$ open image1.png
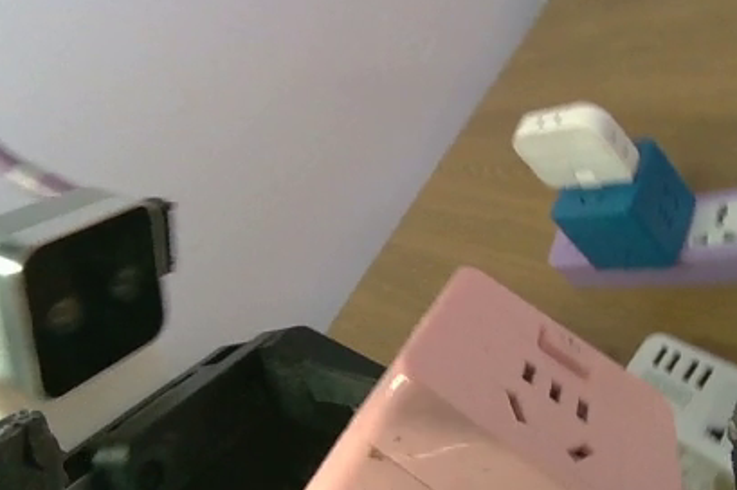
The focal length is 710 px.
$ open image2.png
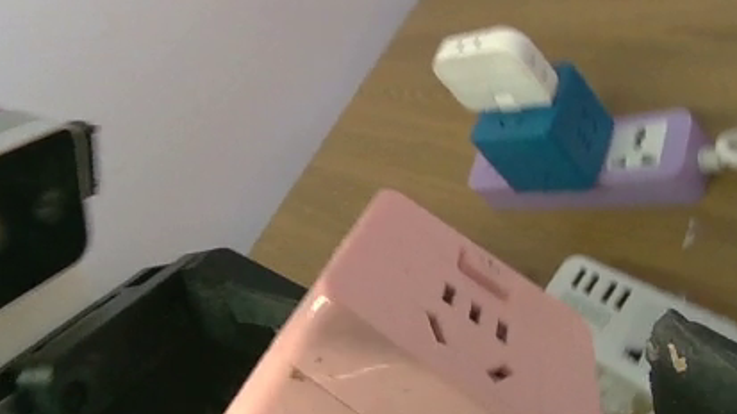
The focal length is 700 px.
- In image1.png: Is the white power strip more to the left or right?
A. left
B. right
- B.
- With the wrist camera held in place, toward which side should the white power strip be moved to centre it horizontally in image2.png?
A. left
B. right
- A.
